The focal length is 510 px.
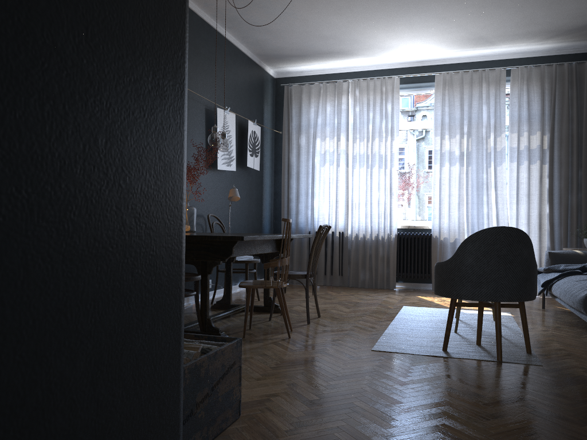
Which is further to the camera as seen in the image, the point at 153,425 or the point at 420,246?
the point at 420,246

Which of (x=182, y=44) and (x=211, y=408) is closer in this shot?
(x=182, y=44)

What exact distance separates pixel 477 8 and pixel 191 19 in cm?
285

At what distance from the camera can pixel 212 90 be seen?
5.51 meters

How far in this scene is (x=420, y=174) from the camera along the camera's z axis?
22.7ft

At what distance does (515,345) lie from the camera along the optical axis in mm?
3463

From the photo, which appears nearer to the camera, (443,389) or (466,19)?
(443,389)

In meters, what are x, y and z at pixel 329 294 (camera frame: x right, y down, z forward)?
(0.42, 0.79, 6.00)

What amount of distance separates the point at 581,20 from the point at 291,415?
17.4ft

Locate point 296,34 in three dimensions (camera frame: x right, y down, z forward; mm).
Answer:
(29, -2218, 5806)

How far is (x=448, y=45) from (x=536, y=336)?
379 centimetres

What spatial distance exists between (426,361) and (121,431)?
86.0 inches

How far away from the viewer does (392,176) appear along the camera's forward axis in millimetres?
6604

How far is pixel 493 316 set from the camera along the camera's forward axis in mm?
4402

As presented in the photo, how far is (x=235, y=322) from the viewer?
4.15 meters

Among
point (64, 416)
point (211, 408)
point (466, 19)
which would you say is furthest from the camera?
point (466, 19)

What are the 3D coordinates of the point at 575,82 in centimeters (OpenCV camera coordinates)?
(330, -170, 595)

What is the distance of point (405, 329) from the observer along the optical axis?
156 inches

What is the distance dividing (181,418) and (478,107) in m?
5.86

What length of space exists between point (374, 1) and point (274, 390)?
3.99 metres

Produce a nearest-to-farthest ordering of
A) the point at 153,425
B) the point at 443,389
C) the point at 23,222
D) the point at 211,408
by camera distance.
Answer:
1. the point at 23,222
2. the point at 153,425
3. the point at 211,408
4. the point at 443,389

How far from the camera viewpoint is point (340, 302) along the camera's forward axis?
5.36 m

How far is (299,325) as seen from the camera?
4.09 meters
